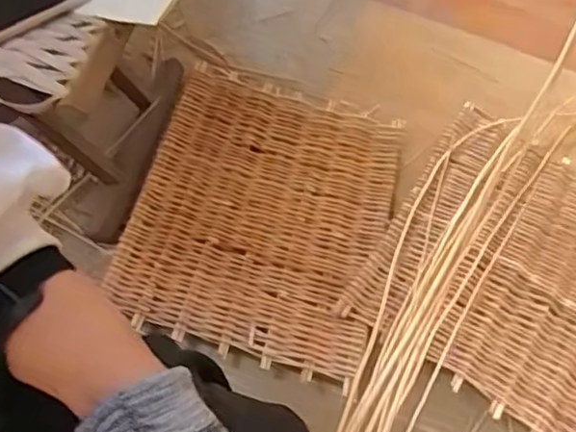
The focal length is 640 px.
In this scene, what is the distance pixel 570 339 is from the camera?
33.69 inches

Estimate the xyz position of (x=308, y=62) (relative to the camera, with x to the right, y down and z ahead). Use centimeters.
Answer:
(3.3, -24.8, 102.2)

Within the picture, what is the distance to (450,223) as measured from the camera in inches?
34.67

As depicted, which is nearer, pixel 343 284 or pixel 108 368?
pixel 108 368

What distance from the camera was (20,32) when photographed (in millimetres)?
621

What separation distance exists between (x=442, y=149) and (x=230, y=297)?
1.276ft

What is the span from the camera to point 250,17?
1053 mm

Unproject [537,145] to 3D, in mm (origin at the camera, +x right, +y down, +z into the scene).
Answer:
(383, -108, 998)

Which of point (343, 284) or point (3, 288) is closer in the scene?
point (3, 288)

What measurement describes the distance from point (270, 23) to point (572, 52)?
52.1 centimetres

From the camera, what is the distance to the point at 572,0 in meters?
1.115

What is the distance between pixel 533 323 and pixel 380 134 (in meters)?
0.338

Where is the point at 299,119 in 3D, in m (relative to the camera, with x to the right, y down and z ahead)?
(0.017, -0.147, 0.970)

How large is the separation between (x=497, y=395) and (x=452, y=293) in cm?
13.3

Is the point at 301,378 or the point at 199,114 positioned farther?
the point at 199,114

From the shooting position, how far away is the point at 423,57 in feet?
3.572

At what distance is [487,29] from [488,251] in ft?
1.487

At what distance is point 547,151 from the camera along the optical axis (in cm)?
99.9

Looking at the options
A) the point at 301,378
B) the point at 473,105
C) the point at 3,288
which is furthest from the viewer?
the point at 473,105

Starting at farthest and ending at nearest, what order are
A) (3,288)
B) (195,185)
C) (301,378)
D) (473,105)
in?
(473,105) > (195,185) > (301,378) > (3,288)

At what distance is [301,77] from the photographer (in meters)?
0.999

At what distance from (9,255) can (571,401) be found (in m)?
0.736

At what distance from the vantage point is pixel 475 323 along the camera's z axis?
2.745ft
